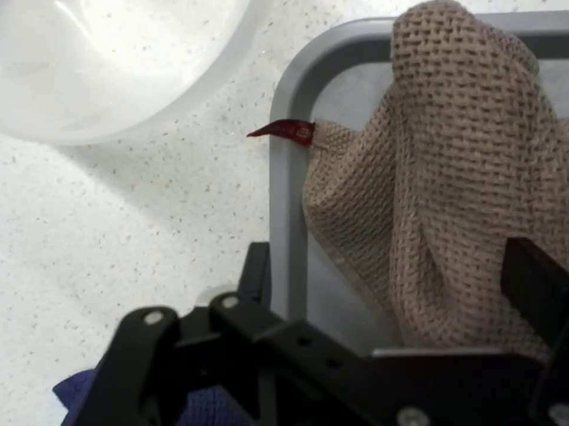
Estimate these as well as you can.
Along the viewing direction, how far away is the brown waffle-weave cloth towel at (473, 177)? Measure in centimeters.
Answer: Close to 16.0cm.
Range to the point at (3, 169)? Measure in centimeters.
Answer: Somewhere near 31.1cm.
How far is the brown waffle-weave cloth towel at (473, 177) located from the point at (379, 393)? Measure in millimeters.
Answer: 111mm
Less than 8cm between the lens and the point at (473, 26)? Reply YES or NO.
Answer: NO
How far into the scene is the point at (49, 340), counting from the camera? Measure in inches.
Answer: Approximately 12.7in.
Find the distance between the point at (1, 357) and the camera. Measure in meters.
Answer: About 0.335m.
